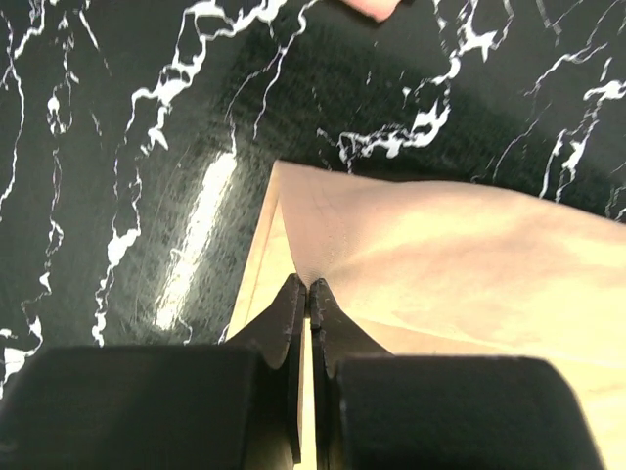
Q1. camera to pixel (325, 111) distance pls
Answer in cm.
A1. Roughly 21.3 cm

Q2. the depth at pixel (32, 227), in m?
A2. Roughly 0.224 m

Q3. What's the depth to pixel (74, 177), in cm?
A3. Roughly 21.7 cm

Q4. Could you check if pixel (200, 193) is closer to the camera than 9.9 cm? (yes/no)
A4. No

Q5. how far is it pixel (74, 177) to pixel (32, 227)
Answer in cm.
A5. Roughly 4.2 cm

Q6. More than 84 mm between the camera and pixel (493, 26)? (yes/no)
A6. Yes

